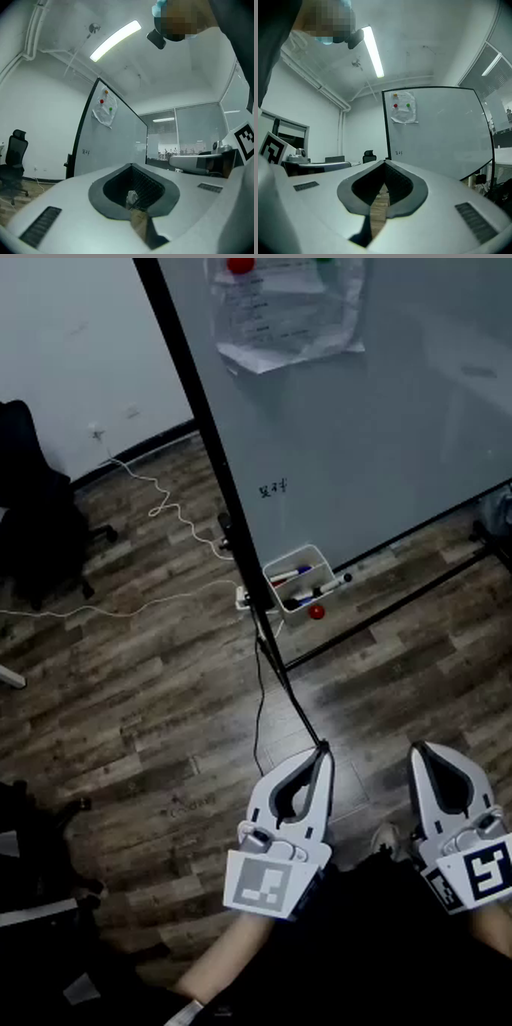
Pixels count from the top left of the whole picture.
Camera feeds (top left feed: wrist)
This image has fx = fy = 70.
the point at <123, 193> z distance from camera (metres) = 0.08
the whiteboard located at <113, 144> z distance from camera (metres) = 0.59
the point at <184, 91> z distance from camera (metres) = 1.71
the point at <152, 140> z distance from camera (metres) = 1.88
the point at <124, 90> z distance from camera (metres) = 2.90
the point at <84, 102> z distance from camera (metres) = 2.03
